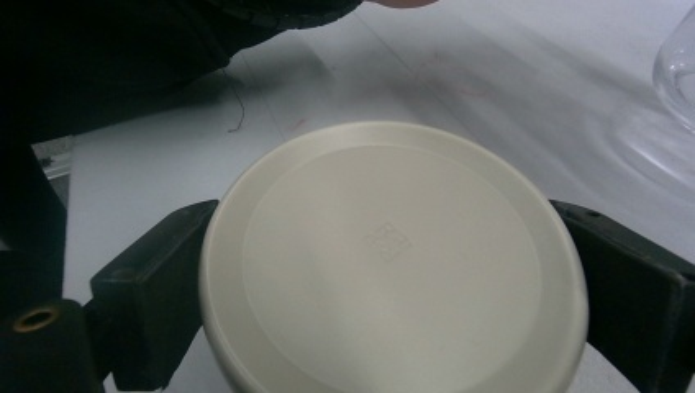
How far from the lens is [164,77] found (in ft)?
0.634

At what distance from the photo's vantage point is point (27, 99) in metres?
0.182

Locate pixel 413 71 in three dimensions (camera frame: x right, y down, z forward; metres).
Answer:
(0.043, -0.080, 0.228)

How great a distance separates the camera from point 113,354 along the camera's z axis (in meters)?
0.062

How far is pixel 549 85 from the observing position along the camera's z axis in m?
0.215

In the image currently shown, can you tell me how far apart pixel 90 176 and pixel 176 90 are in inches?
2.85

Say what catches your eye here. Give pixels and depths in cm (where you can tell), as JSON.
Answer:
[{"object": "dark sleeve", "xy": [123, 56], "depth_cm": 17.8}, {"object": "lid", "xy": [394, 262]}]

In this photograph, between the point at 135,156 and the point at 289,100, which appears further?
the point at 289,100

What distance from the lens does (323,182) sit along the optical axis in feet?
0.272

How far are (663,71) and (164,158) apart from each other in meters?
0.295

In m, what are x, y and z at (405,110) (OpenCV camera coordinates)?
(0.034, -0.049, 0.205)

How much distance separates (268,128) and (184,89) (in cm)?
6.8

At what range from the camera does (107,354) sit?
0.201ft

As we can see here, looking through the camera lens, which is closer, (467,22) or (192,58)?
(192,58)

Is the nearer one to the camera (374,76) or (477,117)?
(477,117)

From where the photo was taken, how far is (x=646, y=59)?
0.224 meters

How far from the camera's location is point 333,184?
0.272ft

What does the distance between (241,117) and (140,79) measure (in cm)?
5.5
